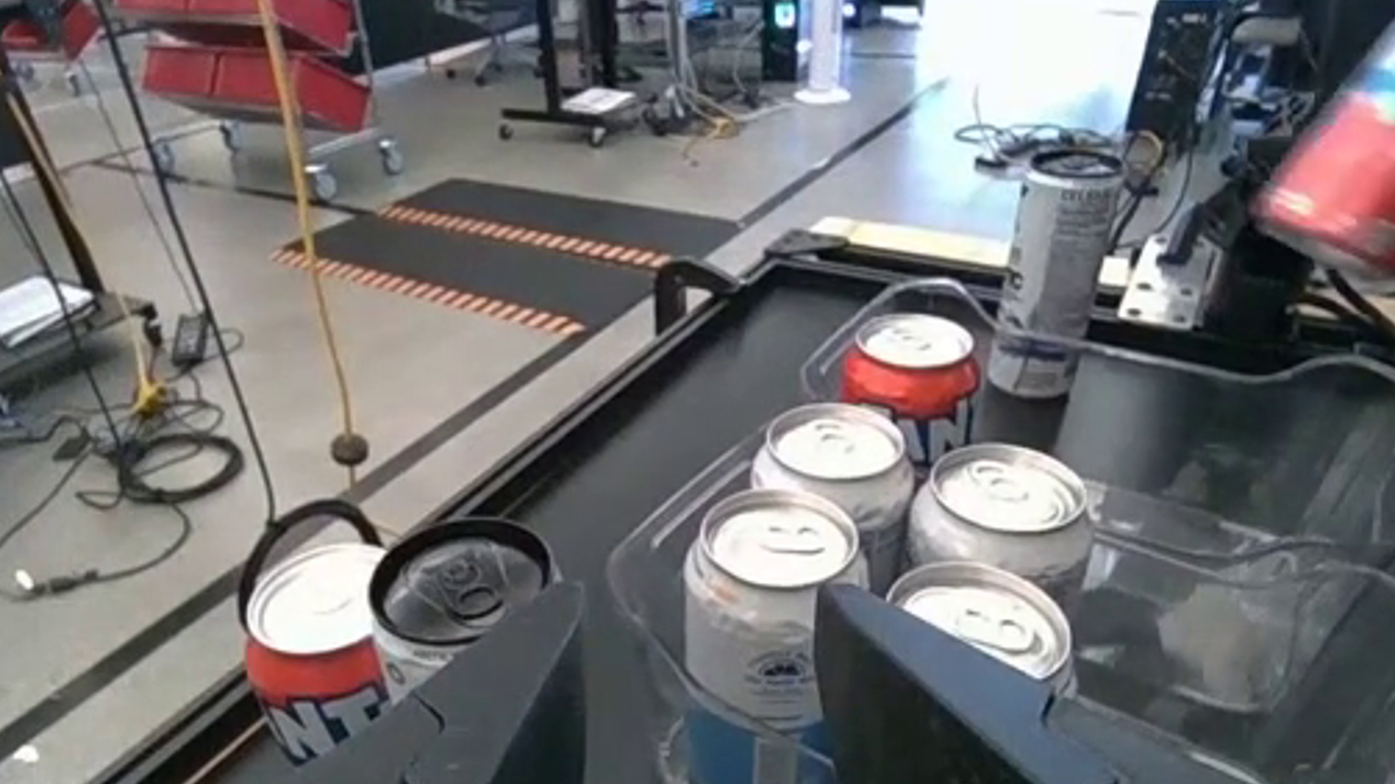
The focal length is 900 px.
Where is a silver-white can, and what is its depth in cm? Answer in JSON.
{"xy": [832, 448], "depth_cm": 36.2}
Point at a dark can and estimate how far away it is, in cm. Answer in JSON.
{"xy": [468, 571], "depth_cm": 26.7}
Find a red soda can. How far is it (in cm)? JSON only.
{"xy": [1382, 170], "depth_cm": 37.6}
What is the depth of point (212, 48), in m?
3.642
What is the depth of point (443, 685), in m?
0.075
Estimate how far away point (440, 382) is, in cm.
248.8
